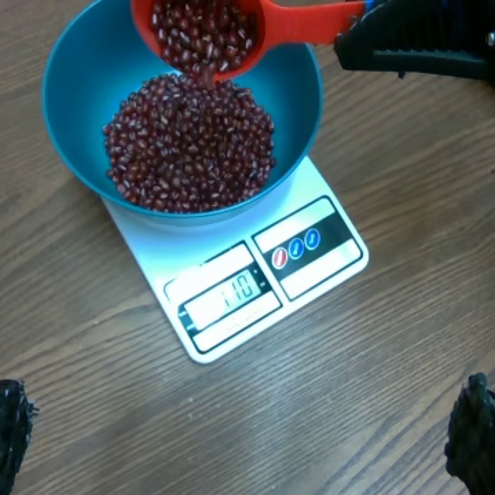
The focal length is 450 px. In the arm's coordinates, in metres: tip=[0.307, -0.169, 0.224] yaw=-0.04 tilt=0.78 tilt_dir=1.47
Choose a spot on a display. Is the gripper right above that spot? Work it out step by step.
Display: at (216, 303)
Spot straight below the gripper: (224, 398)
Error right in the picture ~ -0.008 m
Error up in the picture ~ 0.064 m
Picture right, in the arm's axes = (cos(yaw), sin(yaw)) = (cos(-0.04), sin(-0.04)) = (0.999, -0.040)
Picture up, in the arm's axes = (-sin(yaw), cos(yaw)) = (0.040, 0.999)
Move = error right * picture right + error up * picture up = -0.008 * (0.999, -0.040) + 0.064 * (0.040, 0.999) = (-0.005, 0.064) m
Goal = tip + move = (0.307, -0.169) + (-0.005, 0.064) = (0.302, -0.105) m
Distance to move = sqrt((-0.005)**2 + 0.064**2) = 0.064 m
Lined up (within 0.02 m)? 0.064 >= 0.02, so no
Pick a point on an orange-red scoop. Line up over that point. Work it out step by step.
Orange-red scoop: at (290, 25)
Spot straight below the gripper: (224, 398)
Error right in the picture ~ 0.022 m
Error up in the picture ~ 0.157 m
Picture right, in the arm's axes = (cos(yaw), sin(yaw)) = (cos(-0.04), sin(-0.04)) = (0.999, -0.040)
Picture up, in the arm's axes = (-sin(yaw), cos(yaw)) = (0.040, 0.999)
Move = error right * picture right + error up * picture up = 0.022 * (0.999, -0.040) + 0.157 * (0.040, 0.999) = (0.028, 0.156) m
Goal = tip + move = (0.307, -0.169) + (0.028, 0.156) = (0.335, -0.013) m
Distance to move = sqrt(0.028**2 + 0.156**2) = 0.158 m
Lined up already (within 0.02 m)? 0.158 >= 0.02, so no
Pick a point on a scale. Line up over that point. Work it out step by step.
Scale: at (238, 270)
Spot straight below the gripper: (224, 398)
Error right in the picture ~ 0.007 m
Error up in the picture ~ 0.088 m
Picture right, in the arm's axes = (cos(yaw), sin(yaw)) = (cos(-0.04), sin(-0.04)) = (0.999, -0.040)
Picture up, in the arm's axes = (-sin(yaw), cos(yaw)) = (0.040, 0.999)
Move = error right * picture right + error up * picture up = 0.007 * (0.999, -0.040) + 0.088 * (0.040, 0.999) = (0.011, 0.088) m
Goal = tip + move = (0.307, -0.169) + (0.011, 0.088) = (0.318, -0.081) m
Distance to move = sqrt(0.011**2 + 0.088**2) = 0.089 m
Lined up already (within 0.02 m)? 0.089 >= 0.02, so no
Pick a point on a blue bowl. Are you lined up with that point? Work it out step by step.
Blue bowl: at (101, 62)
Spot straight below the gripper: (224, 398)
Error right in the picture ~ -0.092 m
Error up in the picture ~ 0.217 m
Picture right, in the arm's axes = (cos(yaw), sin(yaw)) = (cos(-0.04), sin(-0.04)) = (0.999, -0.040)
Picture up, in the arm's axes = (-sin(yaw), cos(yaw)) = (0.040, 0.999)
Move = error right * picture right + error up * picture up = -0.092 * (0.999, -0.040) + 0.217 * (0.040, 0.999) = (-0.083, 0.220) m
Goal = tip + move = (0.307, -0.169) + (-0.083, 0.220) = (0.224, 0.051) m
Distance to move = sqrt((-0.083)**2 + 0.220**2) = 0.235 m
Lined up (within 0.02 m)? 0.235 >= 0.02, so no
